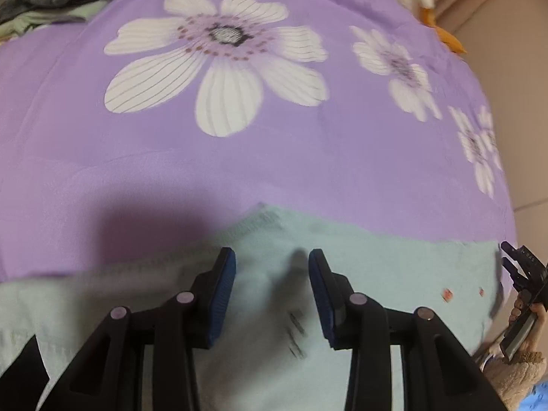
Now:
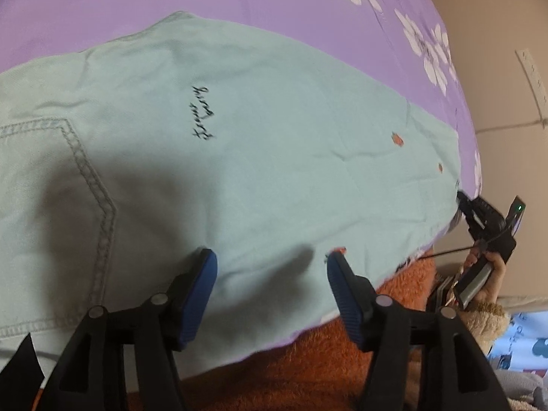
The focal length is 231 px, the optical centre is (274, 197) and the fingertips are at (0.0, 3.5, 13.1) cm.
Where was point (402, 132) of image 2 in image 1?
[453, 283]
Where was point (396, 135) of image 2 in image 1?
[447, 290]
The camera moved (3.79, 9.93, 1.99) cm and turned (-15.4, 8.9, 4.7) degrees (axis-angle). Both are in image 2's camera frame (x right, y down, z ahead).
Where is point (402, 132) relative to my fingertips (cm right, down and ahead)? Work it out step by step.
Match in image 1: (453, 283)
Lens distortion: too large to triangulate
Depth by eye ≈ 22.9 cm
Right of the camera ≈ 14.8 cm
Down from the camera ≈ -7.4 cm
From the fingertips = (right, down, depth) - fingertips = (14.8, -7.4, 22.9) - (0.0, 3.5, 13.1) = (14.8, -10.9, 9.8) cm
Is that point where the fingertips would close? no
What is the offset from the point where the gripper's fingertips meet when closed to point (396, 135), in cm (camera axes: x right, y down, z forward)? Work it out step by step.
Match in image 1: (447, 290)
Lens distortion: too large to triangulate
Depth by eye ≈ 22.0 cm
Right of the camera ≈ 13.3 cm
Down from the camera ≈ -6.8 cm
From the fingertips = (right, down, depth) - fingertips = (13.3, -6.8, 22.0) - (0.0, 3.5, 13.1) = (13.3, -10.3, 8.9) cm
Is that point where the fingertips would close? no
